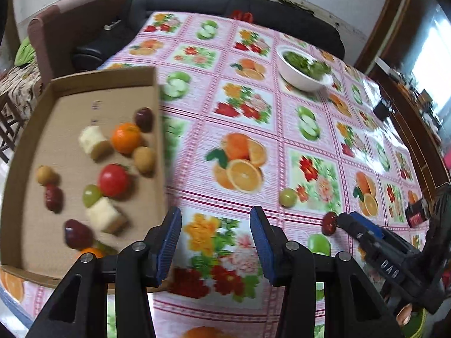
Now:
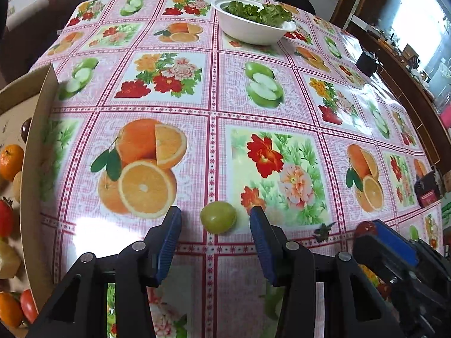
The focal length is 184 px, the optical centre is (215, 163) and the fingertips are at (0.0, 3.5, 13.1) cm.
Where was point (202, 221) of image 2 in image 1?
[278, 199]
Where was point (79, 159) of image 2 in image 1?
[193, 150]
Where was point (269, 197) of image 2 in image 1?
[310, 192]
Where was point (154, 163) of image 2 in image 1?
[250, 162]
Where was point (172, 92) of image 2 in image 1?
[254, 119]
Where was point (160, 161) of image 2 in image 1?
[253, 162]
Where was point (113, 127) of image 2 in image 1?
[218, 134]
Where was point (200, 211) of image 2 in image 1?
[276, 194]
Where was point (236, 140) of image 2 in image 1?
[293, 157]
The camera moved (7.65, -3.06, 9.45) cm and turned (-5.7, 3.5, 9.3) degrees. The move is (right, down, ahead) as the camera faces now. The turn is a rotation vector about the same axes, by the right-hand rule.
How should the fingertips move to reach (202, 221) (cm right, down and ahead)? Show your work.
Same point in image 1: (278, 199)
Lens distortion: too large to triangulate
Depth by eye ≈ 11.9 cm
Right of the camera ≈ -0.9 cm
Down from the camera ≈ 3.9 cm
Offset = (right, down, depth) - fingertips = (-0.9, 3.9, 11.9) - (0.0, 3.5, 13.1) = (-0.9, 0.4, -1.2) cm
Between the fingers? yes
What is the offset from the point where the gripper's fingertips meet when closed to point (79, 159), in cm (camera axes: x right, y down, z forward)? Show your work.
Same point in image 1: (193, 150)
Lens distortion: too large to triangulate
Depth by eye ≈ 13.2 cm
Right of the camera ≈ -12.2 cm
Down from the camera ≈ -0.3 cm
Offset = (right, down, depth) - fingertips = (-12.2, -0.3, 13.2) - (0.0, 3.5, 13.1) = (-12.2, -3.8, 0.1) cm
Between the fingers? no
